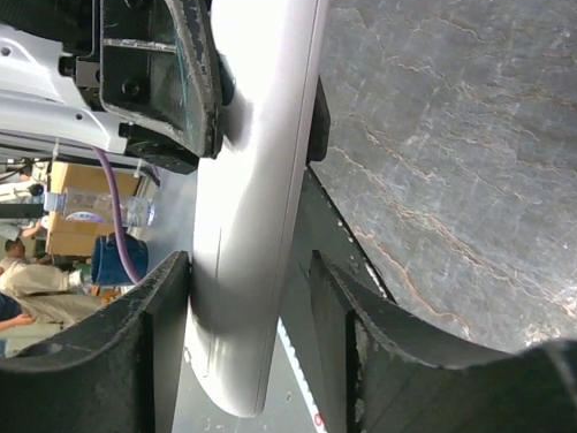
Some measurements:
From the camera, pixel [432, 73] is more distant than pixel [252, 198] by 7.7 inches.
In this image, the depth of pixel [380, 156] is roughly 13.4 inches.
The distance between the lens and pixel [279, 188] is 4.3 inches.
